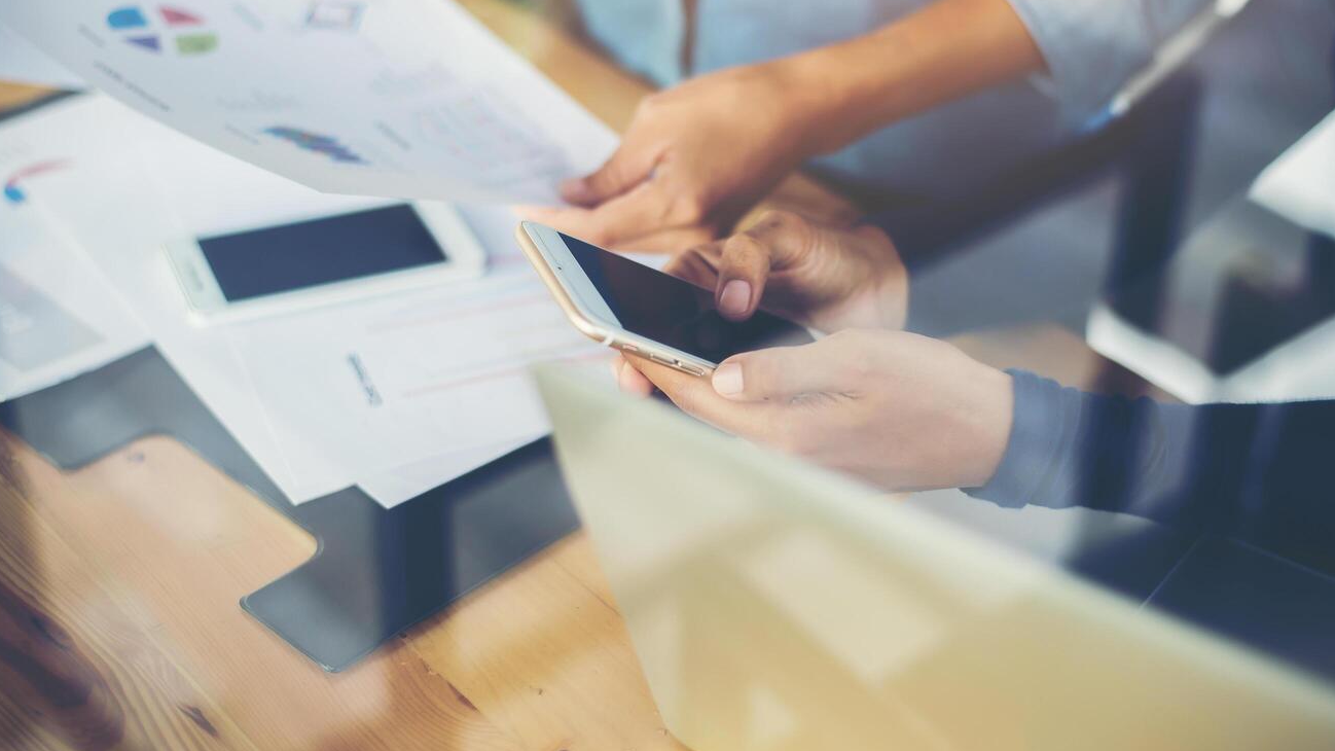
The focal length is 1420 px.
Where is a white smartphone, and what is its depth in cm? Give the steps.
Position in the image: (325, 260)
Edges: (177, 279), (476, 240)
Apparent span = √((476 - 177)² + (279 - 240)²) = 302 px
True span ≈ 13.3 cm
Depth = focal length · true span / apparent span = 1420 · 13.3 / 302 = 62.5 cm
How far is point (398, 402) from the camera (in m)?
0.576
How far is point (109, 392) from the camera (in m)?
0.568
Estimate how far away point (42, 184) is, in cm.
66.0
